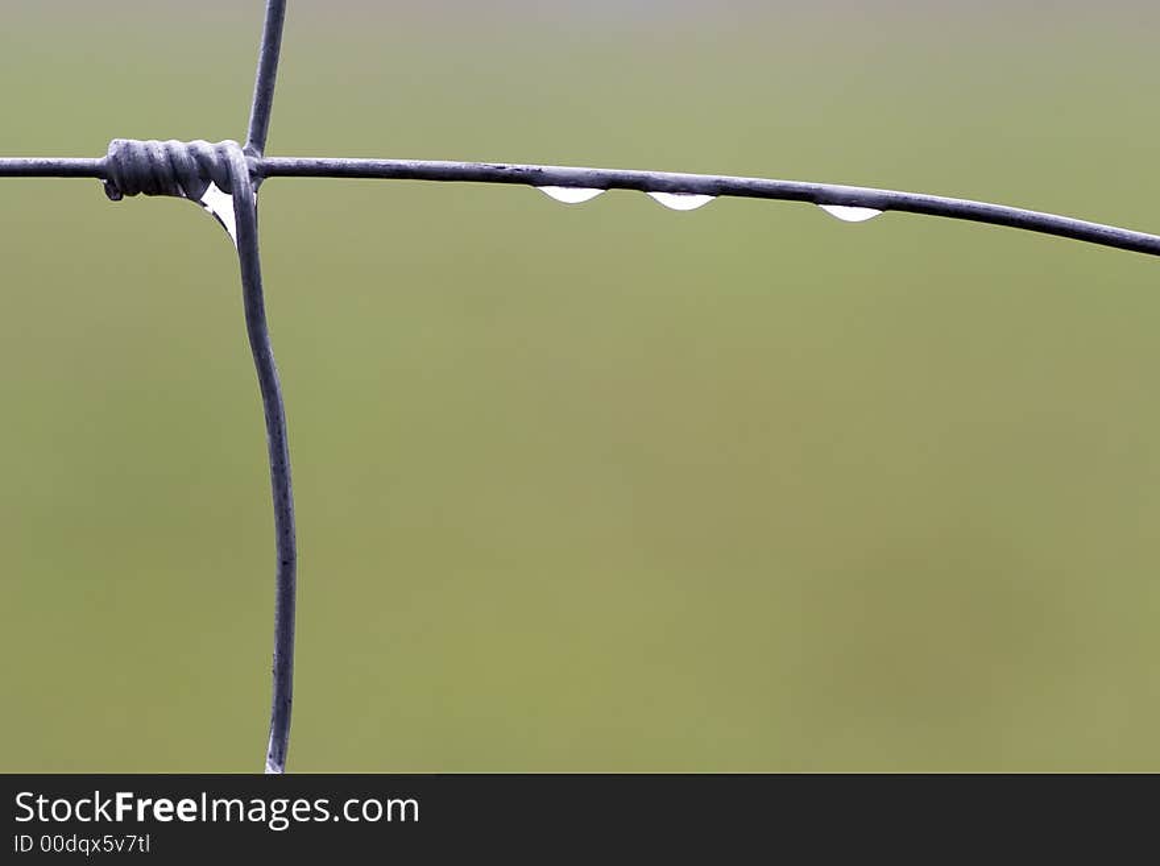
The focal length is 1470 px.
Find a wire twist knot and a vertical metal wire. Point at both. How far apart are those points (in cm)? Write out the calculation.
Wire twist knot: at (168, 168), depth ~ 17.5 cm
Vertical metal wire: at (276, 456), depth ~ 16.9 cm
Gap across the image ~ 3.7 cm
Depth gap = 17.5 - 16.9 = 0.6 cm
Total distance = sqrt(gap across the image**2 + depth gap**2) = sqrt(3.7**2 + 0.6**2) = 3.7 cm
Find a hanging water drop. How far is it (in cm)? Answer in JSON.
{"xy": [682, 201], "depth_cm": 18.1}
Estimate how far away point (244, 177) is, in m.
0.173
